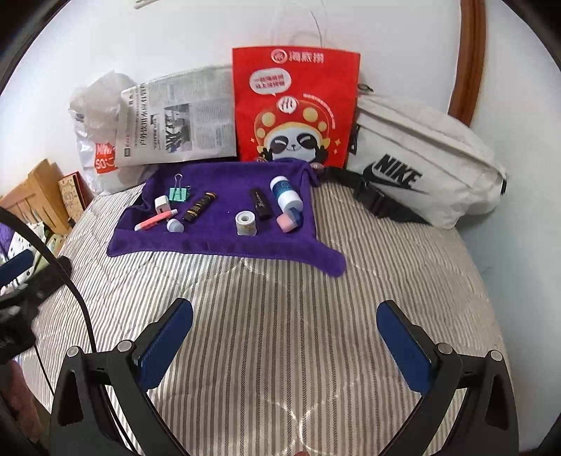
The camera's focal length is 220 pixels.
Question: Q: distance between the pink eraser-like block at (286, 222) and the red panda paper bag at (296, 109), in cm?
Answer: 21.9 centimeters

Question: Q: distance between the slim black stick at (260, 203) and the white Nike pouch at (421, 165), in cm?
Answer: 29.3 centimeters

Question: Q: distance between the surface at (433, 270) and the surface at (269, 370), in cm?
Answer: 28.5 centimeters

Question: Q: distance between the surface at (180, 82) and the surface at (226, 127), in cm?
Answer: 14.3 centimeters

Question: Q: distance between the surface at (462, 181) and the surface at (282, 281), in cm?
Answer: 34.1 centimeters

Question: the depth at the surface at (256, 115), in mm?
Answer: 361 millimeters

